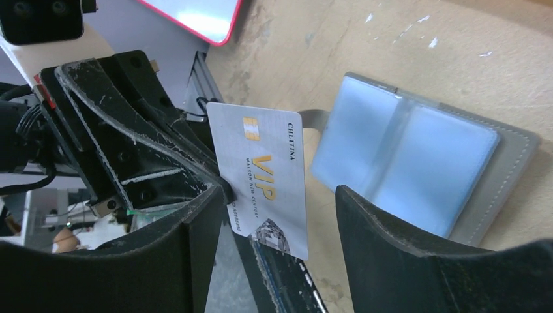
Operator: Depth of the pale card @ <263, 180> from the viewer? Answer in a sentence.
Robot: In this image, the depth of the pale card @ <263, 180> is roughly 145 millimeters.
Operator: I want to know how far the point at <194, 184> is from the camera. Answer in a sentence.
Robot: The image puts the point at <194, 184> at a depth of 168 millimeters.
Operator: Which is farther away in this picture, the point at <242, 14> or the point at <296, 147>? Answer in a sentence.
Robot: Checking the point at <242, 14> against the point at <296, 147>, the farther from the camera turns out to be the point at <242, 14>.
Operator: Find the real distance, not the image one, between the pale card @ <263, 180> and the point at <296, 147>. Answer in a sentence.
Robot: The pale card @ <263, 180> and the point at <296, 147> sit about 29 millimeters from each other.
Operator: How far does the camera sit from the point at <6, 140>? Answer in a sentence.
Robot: Along the camera's viewing axis, the point at <6, 140> is 198 millimeters out.
